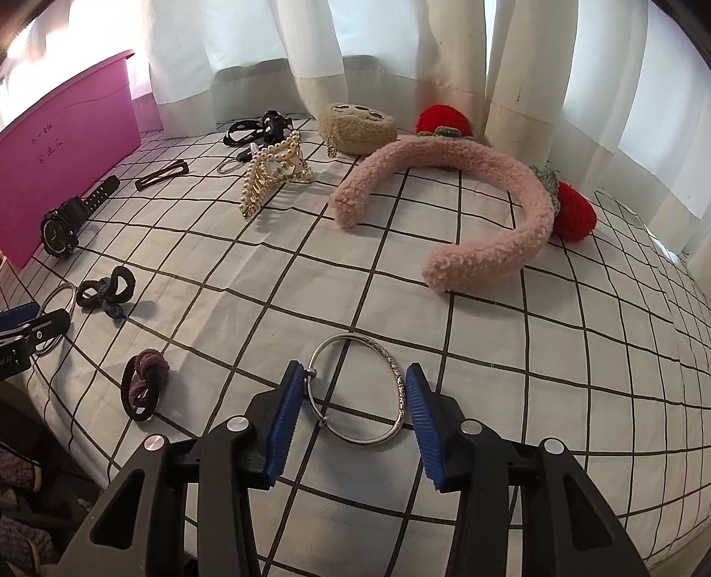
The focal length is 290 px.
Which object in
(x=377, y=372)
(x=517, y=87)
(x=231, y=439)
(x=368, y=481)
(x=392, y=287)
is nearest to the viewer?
(x=231, y=439)

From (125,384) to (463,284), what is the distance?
0.632 feet

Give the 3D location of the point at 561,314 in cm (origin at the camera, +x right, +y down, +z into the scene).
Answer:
(13.0, 1.4, 14.6)

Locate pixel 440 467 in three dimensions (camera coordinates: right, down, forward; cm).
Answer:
(2.2, 4.5, 6.0)

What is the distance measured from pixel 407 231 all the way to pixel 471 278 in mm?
60

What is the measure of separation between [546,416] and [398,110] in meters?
0.331

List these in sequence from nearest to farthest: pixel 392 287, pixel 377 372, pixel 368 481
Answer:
pixel 368 481, pixel 377 372, pixel 392 287

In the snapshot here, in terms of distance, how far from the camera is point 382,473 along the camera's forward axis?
0.099m

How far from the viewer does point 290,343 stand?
13.5 cm

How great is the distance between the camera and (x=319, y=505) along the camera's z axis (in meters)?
0.090

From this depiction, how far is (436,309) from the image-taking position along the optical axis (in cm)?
14.8

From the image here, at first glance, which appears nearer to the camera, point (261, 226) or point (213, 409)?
point (213, 409)

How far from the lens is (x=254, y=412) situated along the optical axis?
8.3 cm

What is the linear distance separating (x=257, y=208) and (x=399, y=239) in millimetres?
104

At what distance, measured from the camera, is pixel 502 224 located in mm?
196

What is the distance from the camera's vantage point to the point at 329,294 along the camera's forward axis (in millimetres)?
154

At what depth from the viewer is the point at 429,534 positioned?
8.1 cm

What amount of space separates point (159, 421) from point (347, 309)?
0.377 feet

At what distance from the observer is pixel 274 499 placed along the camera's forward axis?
0.090 m

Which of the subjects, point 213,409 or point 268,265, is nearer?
point 213,409

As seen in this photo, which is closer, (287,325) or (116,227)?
(287,325)

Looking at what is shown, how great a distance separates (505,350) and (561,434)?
0.185ft

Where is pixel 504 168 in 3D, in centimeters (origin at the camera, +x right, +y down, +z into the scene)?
(12.3, -10.1, 20.0)
